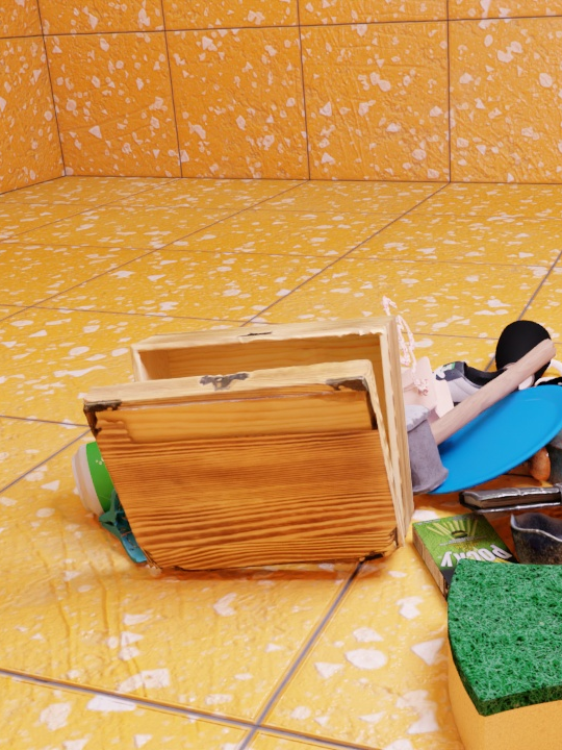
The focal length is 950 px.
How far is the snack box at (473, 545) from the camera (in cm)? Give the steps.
Endpoints: (423, 562), (493, 527)
Real span ≈ 8.1 cm
Span in the image = sqrt((493 - 423)^2 + (562 - 527)^2) = 78 px
Distance = focal length * real span / span in the image = 950 * 8.1 / 78 = 98.7 cm
